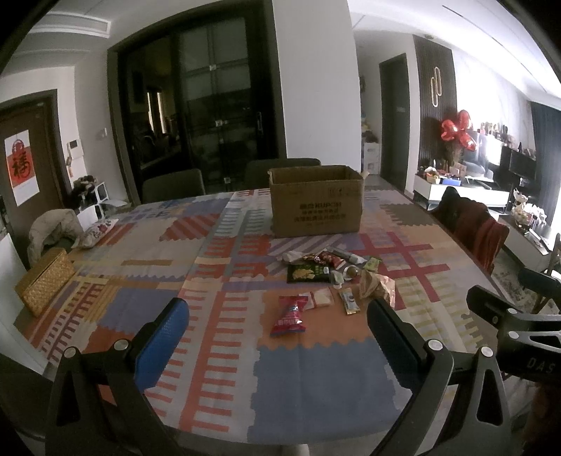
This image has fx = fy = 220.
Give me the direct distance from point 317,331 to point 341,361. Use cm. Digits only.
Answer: 6.7
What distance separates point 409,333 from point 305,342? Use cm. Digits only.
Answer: 26.6
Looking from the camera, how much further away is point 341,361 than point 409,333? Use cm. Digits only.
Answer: 20.0
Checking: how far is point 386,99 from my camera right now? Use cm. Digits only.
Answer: 274.5
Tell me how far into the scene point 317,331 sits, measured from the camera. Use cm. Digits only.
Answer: 32.3
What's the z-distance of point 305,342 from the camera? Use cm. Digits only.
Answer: 30.7
